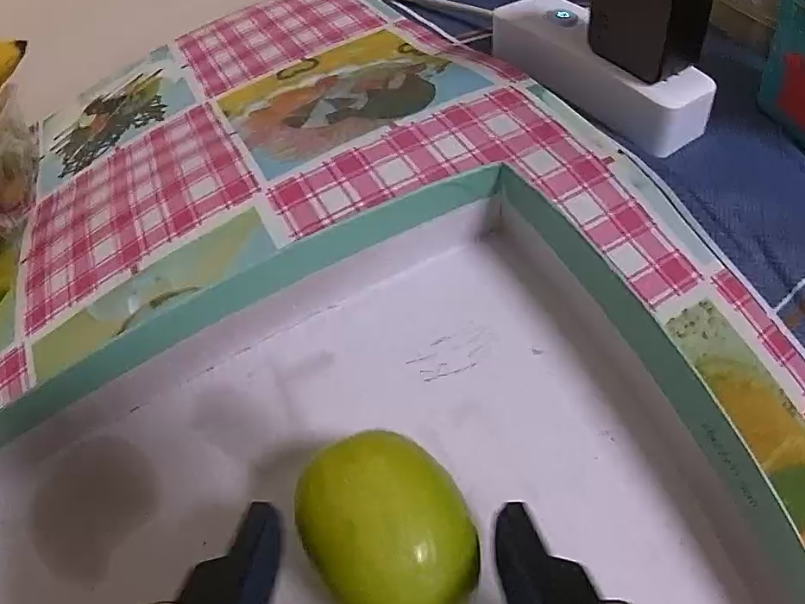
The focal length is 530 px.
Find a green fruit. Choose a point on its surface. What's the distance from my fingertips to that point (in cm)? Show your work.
Where the fingertips would meet: at (387, 525), depth ≈ 12.9 cm
Green fruit: at (383, 520), depth ≈ 10.6 cm
Ahead = object depth - fingertip depth = 10.6 - 12.9 = -2.3 cm
Right of the fingertips ≈ -0.1 cm
Down from the fingertips ≈ -0.8 cm
Distance = √(ahead² + right² + down²) = √((-2.3)² + (-0.1)² + (-0.8)²) = 2.4 cm
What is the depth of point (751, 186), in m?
0.177
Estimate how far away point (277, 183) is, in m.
0.203
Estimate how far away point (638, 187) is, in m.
0.180
